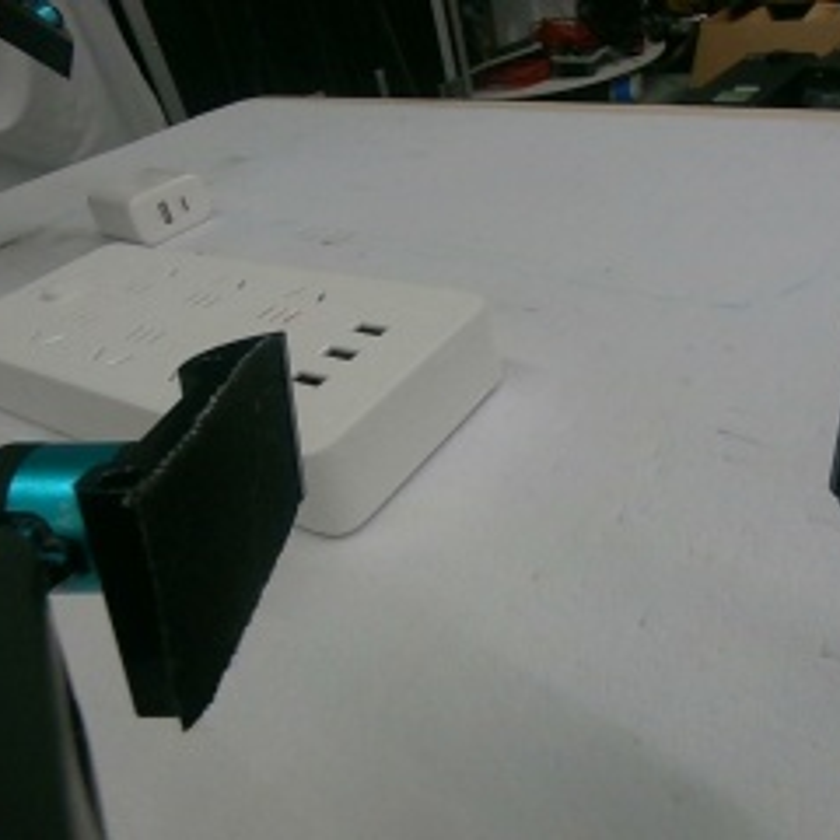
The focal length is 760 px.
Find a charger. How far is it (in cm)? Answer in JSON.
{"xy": [155, 201], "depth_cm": 41.9}
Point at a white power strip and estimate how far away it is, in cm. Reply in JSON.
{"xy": [71, 351], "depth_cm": 26.0}
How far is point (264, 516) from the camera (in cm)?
10.2
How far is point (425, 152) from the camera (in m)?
0.48
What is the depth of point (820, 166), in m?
0.35
